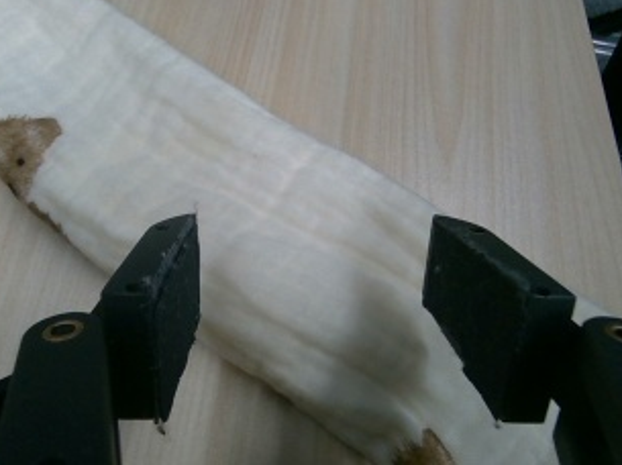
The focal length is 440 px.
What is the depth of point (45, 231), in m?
0.14
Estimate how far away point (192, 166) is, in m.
0.15
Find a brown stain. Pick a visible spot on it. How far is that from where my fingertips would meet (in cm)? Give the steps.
Where the fingertips would meet: pixel (313, 249), depth ≈ 11.4 cm
Brown stain: pixel (9, 141), depth ≈ 13.8 cm
Forward = object depth - fingertip depth = 13.8 - 11.4 = 2.4 cm
Right of the fingertips ≈ -9.3 cm
Down from the fingertips ≈ -3.2 cm
Distance = √(forward² + right² + down²) = √(2.4² + (-9.3)² + (-3.2)²) = 10.1 cm
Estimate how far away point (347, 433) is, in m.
0.12
